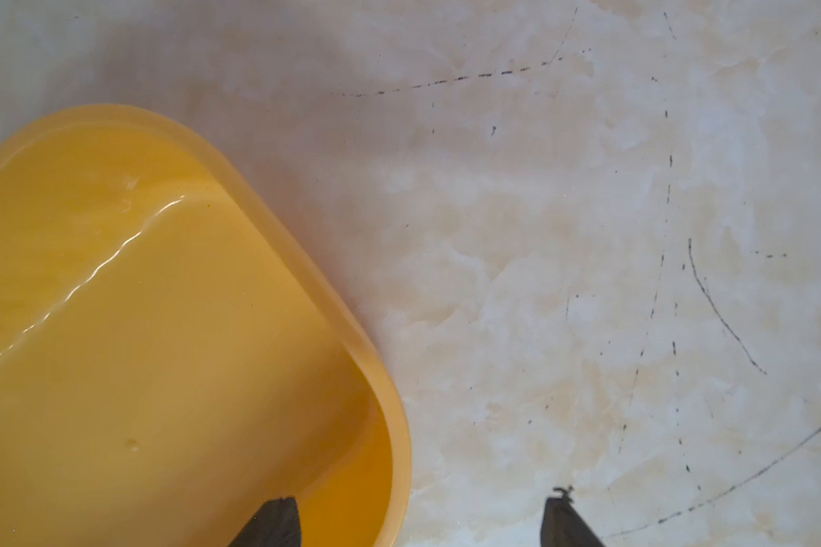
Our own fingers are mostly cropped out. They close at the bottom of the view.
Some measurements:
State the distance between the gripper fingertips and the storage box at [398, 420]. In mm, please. Roughly 33 millimeters
